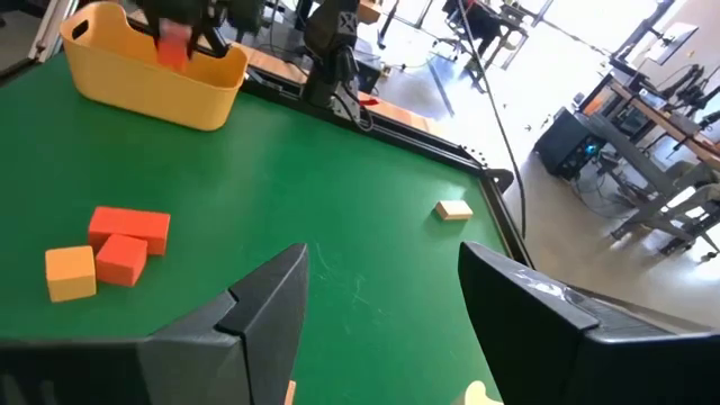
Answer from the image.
end effector tip to the orange-yellow block near (69, 260) distance	29.1 cm.
